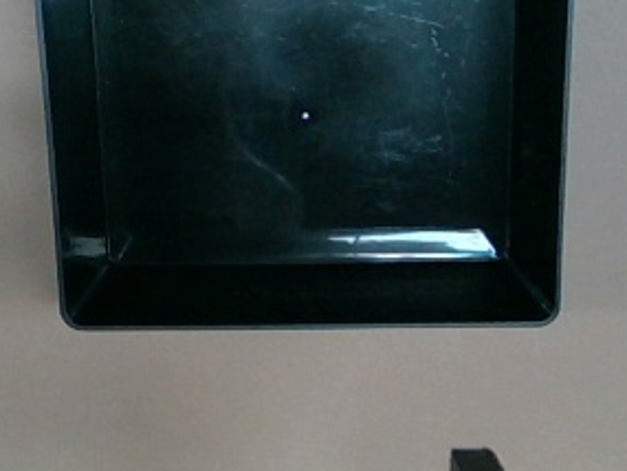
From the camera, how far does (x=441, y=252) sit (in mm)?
643

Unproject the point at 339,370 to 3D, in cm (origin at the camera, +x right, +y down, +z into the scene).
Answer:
(1.9, 10.3, 67.1)

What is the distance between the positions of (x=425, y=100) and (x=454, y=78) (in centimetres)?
2.5

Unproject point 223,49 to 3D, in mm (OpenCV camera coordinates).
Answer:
(-65, -133, 598)

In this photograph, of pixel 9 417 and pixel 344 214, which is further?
pixel 9 417

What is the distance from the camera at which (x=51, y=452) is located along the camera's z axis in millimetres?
692

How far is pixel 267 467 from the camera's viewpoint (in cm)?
69.5

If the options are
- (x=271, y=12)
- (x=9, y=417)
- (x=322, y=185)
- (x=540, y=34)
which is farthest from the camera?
(x=9, y=417)

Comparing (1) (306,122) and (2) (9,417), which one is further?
(2) (9,417)

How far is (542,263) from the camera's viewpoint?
577 millimetres

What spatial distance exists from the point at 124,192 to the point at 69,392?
0.171 metres

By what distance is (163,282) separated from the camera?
617mm

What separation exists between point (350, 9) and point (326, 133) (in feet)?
0.294

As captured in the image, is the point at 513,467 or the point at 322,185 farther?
the point at 513,467

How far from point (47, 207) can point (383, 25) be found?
0.932 ft

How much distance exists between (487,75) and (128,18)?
258 mm

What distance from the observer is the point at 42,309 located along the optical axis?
65.7cm

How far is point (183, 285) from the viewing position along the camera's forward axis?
0.613 metres

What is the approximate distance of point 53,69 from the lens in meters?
0.522

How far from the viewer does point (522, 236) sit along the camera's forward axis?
611 millimetres

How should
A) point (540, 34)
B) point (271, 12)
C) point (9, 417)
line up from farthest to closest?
point (9, 417) > point (271, 12) > point (540, 34)

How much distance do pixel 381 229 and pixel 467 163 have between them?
79 millimetres

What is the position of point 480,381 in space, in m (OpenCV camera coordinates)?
(0.127, 0.110, 0.673)
